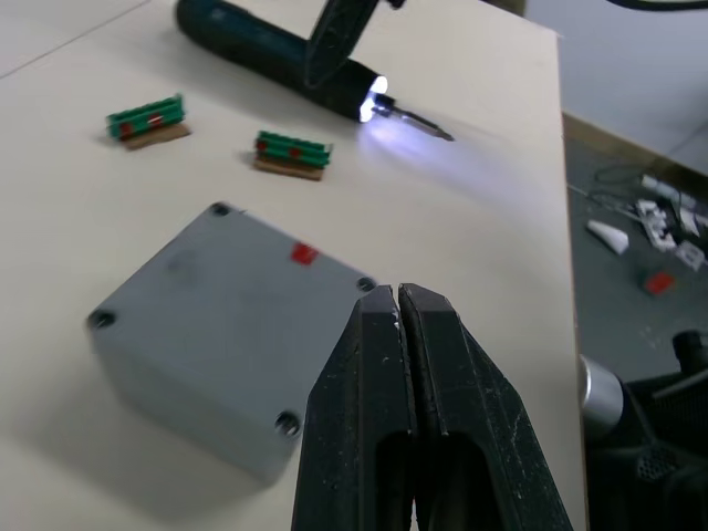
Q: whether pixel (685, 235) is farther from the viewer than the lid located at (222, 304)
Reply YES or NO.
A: YES
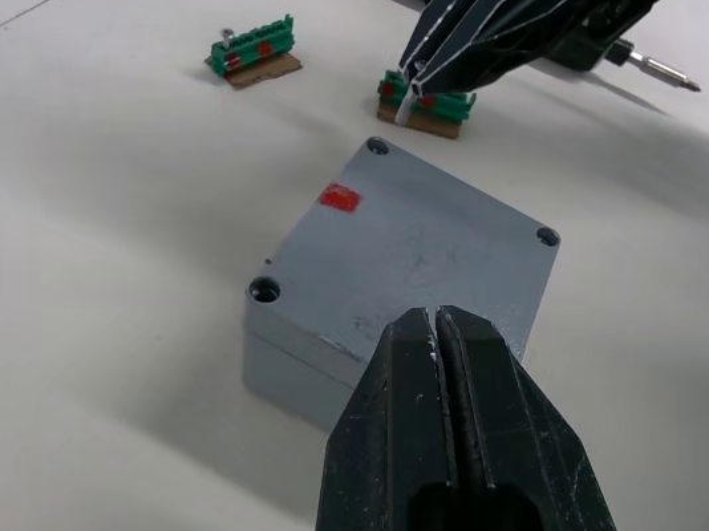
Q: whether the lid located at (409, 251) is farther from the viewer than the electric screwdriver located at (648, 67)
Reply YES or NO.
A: NO
